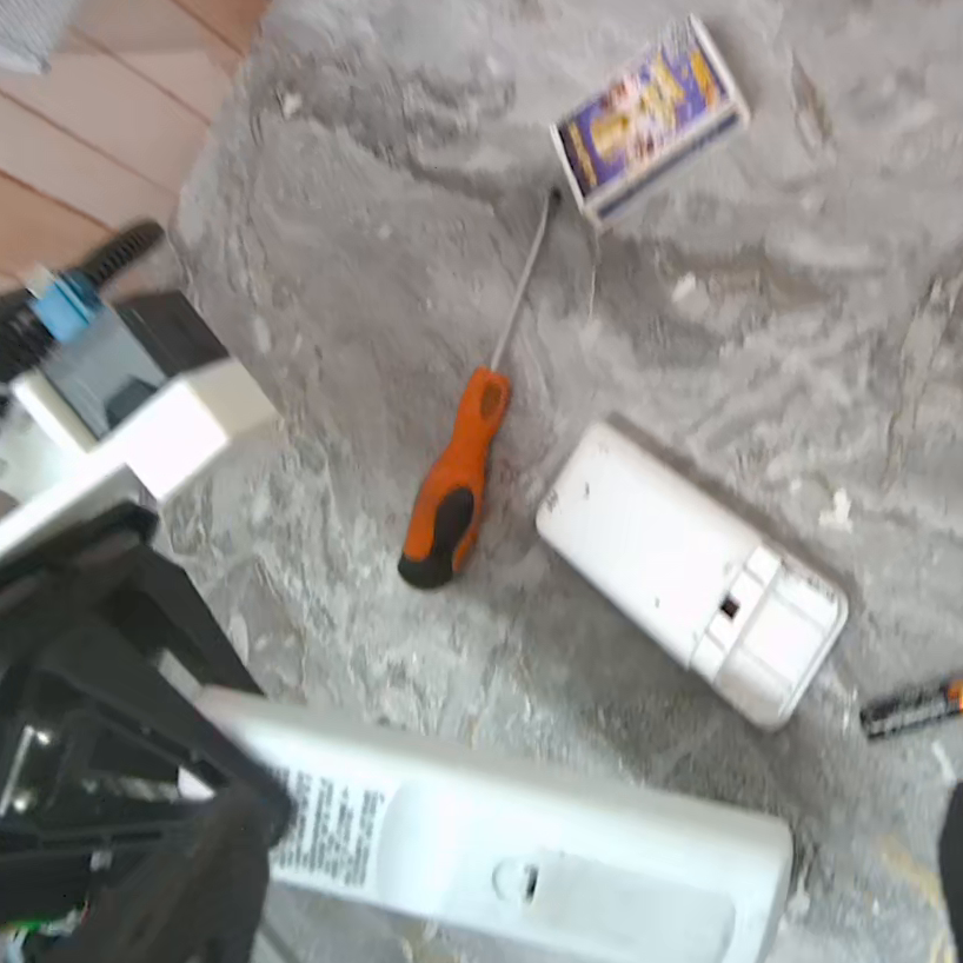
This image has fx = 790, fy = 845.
**Question:** Which side of the shorter white remote near (691,572) needs a block so the batteries near (930,702) can't slide sideways into it, left or right, from the camera's view?
**Answer:** right

**Question:** In 'from the camera, the orange-handled screwdriver near (453,493) is on the ___ of the batteries near (930,702)', which option is correct, right or left?
**Answer:** left

**Question:** After rotating the picture a whole turn, is the long white remote control near (532,849) on the left or right of the shorter white remote near (691,572)?
**Answer:** left

**Question:** Towing the orange-handled screwdriver near (453,493) and the long white remote control near (532,849) away from the lens together, is the orange-handled screwdriver near (453,493) the trailing one?
**Answer:** no

